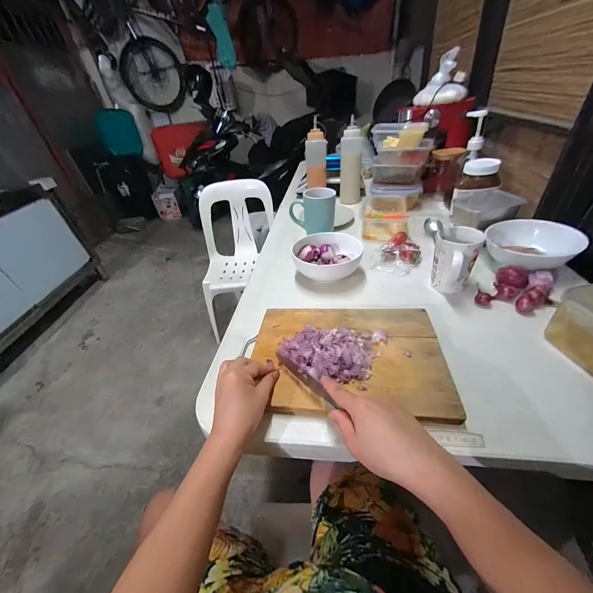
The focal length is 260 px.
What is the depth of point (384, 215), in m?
0.80
